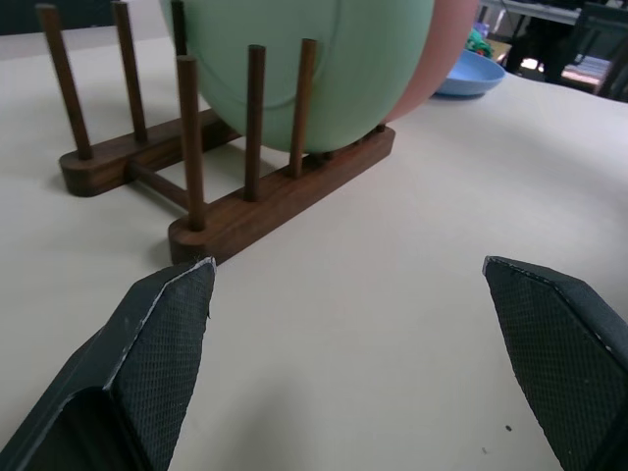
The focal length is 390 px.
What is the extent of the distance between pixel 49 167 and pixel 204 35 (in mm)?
132

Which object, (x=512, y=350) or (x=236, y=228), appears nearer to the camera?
(x=512, y=350)

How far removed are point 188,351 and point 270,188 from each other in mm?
164

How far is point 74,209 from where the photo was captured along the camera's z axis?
0.729 ft

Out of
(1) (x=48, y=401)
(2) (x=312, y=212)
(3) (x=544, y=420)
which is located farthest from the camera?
(2) (x=312, y=212)

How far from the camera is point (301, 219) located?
0.247 meters

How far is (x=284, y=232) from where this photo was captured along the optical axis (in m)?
0.234

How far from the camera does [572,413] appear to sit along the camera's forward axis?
68 mm

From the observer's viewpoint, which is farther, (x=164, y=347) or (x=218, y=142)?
(x=218, y=142)

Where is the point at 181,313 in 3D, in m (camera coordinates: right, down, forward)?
(-0.027, 0.016, 0.079)

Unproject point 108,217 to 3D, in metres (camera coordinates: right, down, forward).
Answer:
(-0.118, -0.011, 0.221)

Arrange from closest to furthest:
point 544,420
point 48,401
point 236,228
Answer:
1. point 48,401
2. point 544,420
3. point 236,228

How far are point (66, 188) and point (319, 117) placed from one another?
0.161 m

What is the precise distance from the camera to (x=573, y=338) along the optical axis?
68mm

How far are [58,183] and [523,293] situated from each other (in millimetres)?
261

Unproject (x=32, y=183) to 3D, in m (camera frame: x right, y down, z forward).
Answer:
(-0.173, -0.033, 0.235)

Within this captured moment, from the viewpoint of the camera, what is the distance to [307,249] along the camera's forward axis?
22.4 centimetres

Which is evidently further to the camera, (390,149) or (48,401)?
(390,149)

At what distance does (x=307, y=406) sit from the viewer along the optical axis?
0.482 feet

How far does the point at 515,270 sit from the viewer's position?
0.088 meters

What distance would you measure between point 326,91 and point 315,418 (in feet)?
0.550

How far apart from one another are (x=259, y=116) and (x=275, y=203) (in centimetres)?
5.2

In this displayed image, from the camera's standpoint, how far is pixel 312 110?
8.99 inches
